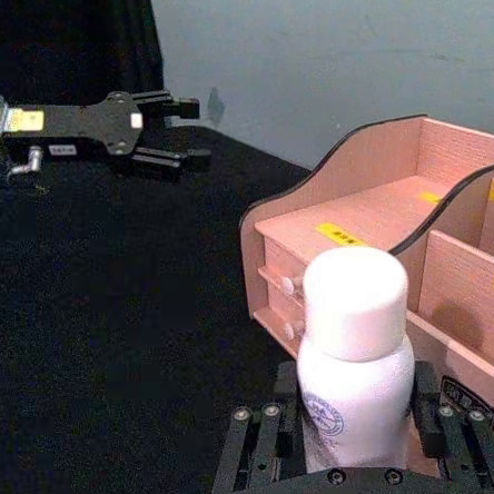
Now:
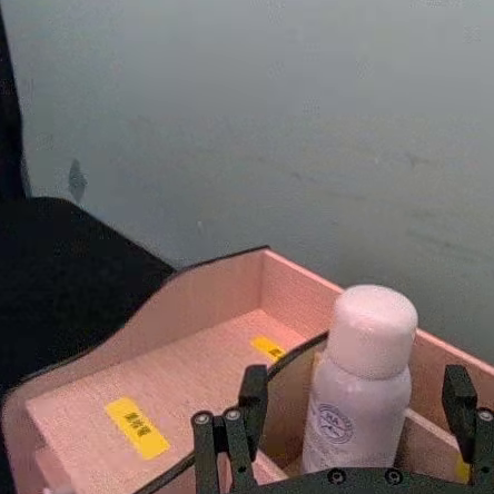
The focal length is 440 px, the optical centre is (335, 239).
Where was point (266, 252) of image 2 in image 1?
[424, 118]
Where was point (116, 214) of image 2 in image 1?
[254, 132]
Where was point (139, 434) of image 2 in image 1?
[348, 242]
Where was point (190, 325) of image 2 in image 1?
[364, 180]
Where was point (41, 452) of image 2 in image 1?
[264, 268]
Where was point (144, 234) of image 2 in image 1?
[281, 146]
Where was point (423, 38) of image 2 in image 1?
out of view
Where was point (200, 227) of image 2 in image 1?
[339, 129]
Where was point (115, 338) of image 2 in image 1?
[312, 181]
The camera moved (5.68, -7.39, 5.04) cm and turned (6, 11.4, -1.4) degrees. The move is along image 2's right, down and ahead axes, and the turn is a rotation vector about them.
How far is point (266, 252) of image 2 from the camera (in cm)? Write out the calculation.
Match in image 1: (424, 118)
Lens distortion: small
Without the rotation = (424, 118) rotated by (-6, -11.4, 1.4) degrees = (336, 169)
Parallax in y = 169 - 252 = -83 px
Pixels from centre = 169 - 239 = -70 px
Depth = (focal length * move down - pixels from centre * move ahead) / parallax = (440 * (-7.39) - (-70) * 5.04) / (-83) = (-3251.6 - (-352.8)) / (-83) = -2898.8 / (-83) = 34.9 cm
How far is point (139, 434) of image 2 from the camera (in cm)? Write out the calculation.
Match in image 1: (348, 242)
Lens distortion: small
Without the rotation = (348, 242) rotated by (-6, -11.4, 1.4) degrees = (259, 288)
Parallax in y = 288 - 434 = -146 px
Pixels from centre = 288 - 239 = 49 px
Depth = (focal length * move down - pixels from centre * move ahead) / parallax = (440 * (-7.39) - 49 * 5.04) / (-146) = (-3251.6 - 246.96) / (-146) = -3498.56 / (-146) = 24.0 cm
